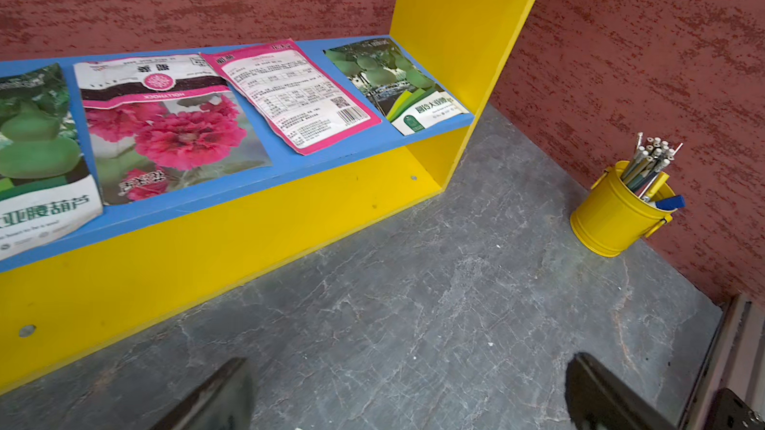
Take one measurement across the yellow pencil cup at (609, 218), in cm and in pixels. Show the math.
Physical size ≈ 10.9 cm
Opposite edges: (581, 242), (636, 196)
Size in pixels = √((636 - 581)² + (242 - 196)²) = 72 px
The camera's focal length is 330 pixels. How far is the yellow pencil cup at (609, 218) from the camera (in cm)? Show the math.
Depth = focal length · physical size / size in pixels = 330 · 10.9 / 72 = 50.0 cm
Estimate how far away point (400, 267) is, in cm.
41.5
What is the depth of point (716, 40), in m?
0.482
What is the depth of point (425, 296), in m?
0.399
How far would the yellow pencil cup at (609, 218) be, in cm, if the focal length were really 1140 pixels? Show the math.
Depth = focal length · physical size / size in pixels = 1140 · 10.9 / 72 = 172.6 cm
